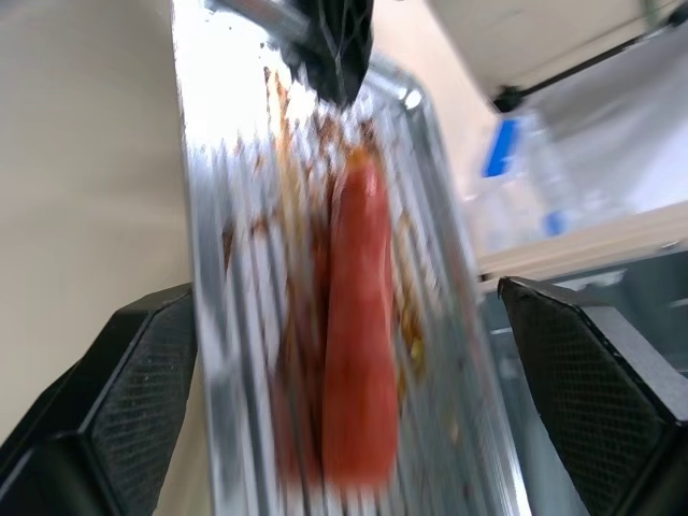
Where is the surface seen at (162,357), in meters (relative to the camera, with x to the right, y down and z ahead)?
(-0.031, 0.017, 0.074)

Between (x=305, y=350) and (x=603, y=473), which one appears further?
(x=305, y=350)

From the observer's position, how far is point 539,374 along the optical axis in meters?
0.083

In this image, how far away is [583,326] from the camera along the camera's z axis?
6.8cm

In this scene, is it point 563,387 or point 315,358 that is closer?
point 563,387

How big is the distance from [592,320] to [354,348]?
0.062 m

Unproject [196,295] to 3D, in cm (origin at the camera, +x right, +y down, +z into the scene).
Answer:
(-3.1, 0.8, 9.3)

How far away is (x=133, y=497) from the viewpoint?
0.210 ft

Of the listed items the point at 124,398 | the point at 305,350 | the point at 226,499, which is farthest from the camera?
the point at 305,350

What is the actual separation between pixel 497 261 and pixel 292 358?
192mm

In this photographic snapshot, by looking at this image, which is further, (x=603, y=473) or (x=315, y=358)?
(x=315, y=358)

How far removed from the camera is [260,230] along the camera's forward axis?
0.410 feet

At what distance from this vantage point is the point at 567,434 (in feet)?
0.238

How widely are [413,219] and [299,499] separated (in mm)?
131

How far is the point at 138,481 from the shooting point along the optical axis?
0.064m

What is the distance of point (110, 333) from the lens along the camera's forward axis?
7.0 cm

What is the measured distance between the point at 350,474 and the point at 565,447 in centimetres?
5.3

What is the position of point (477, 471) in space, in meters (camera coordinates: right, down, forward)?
(0.058, 0.089, 0.176)

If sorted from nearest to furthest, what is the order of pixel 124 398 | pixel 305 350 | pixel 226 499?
pixel 124 398 < pixel 226 499 < pixel 305 350

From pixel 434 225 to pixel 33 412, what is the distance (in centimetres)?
18.3

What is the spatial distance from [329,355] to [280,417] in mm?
21

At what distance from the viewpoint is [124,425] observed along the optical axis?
0.061 metres

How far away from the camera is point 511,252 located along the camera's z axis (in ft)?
0.886
